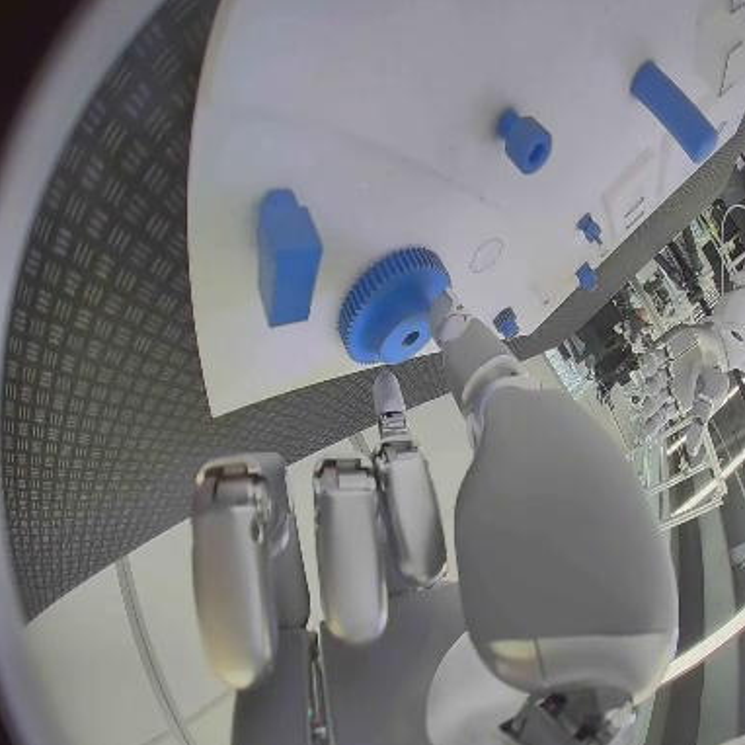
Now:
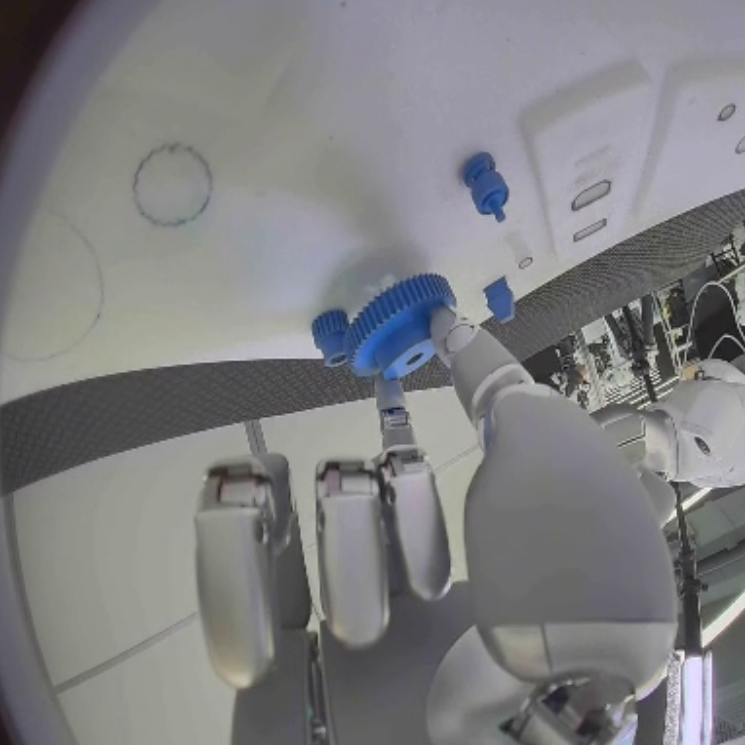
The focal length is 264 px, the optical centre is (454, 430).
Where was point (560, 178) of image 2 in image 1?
[618, 207]
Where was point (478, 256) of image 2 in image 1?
[576, 257]
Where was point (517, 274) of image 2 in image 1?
[594, 257]
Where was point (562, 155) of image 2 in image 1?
[618, 198]
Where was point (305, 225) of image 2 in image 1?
[516, 265]
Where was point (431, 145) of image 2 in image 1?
[568, 219]
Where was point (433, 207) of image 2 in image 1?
[563, 242]
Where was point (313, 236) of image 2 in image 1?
[516, 270]
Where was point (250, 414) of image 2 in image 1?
[424, 399]
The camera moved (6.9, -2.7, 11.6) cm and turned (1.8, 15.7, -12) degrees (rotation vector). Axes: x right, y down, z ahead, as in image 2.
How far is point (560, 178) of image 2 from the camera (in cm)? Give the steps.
Match in image 1: (618, 207)
Lens distortion: too large to triangulate
Depth by eye ≈ 9.7 cm
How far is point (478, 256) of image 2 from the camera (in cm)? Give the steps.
Match in image 1: (576, 257)
Lens distortion: too large to triangulate
Depth by eye ≈ 15.0 cm
